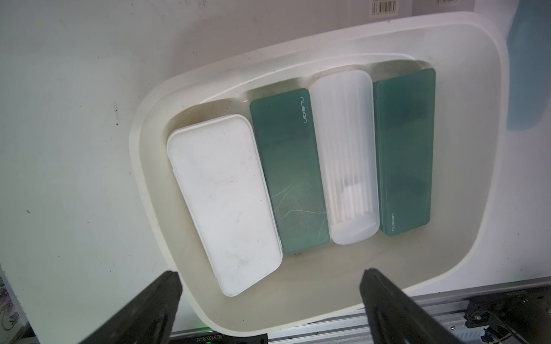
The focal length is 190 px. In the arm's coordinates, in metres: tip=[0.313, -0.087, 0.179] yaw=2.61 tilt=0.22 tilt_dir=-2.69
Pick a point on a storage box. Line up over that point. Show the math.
Storage box: at (143, 167)
Going straight down, the gripper lands at: (259, 180)
Gap right in the picture ≈ -0.101 m
Gap up in the picture ≈ 0.031 m
Picture right, in the arm's axes = (cos(yaw), sin(yaw)) = (cos(2.61), sin(2.61)) = (-0.862, 0.507)
Picture up, in the arm's axes = (-sin(yaw), cos(yaw)) = (-0.507, -0.862)
Move = gap right × picture right + gap up × picture up = -0.101 × (-0.862, 0.507) + 0.031 × (-0.507, -0.862) = (0.071, -0.078) m
Goal = tip + move = (0.313, -0.087) + (0.071, -0.078) = (0.384, -0.165) m
Length of the move = √(0.071² + (-0.078)²) = 0.105 m
Already lined up (within 0.02 m)? 0.105 ≥ 0.02, so no
